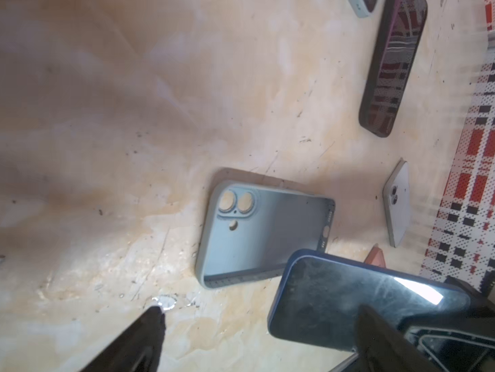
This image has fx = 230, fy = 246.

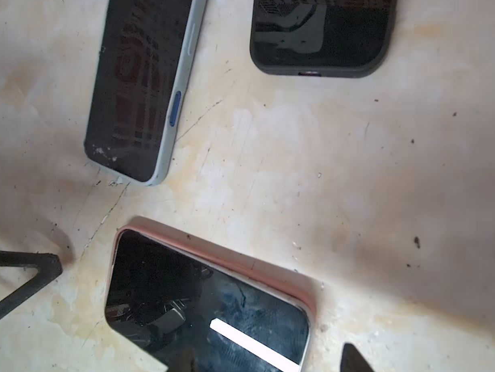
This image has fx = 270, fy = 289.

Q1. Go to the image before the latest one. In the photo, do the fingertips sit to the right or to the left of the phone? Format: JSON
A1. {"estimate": "left"}

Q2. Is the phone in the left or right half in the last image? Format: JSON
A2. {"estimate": "left"}

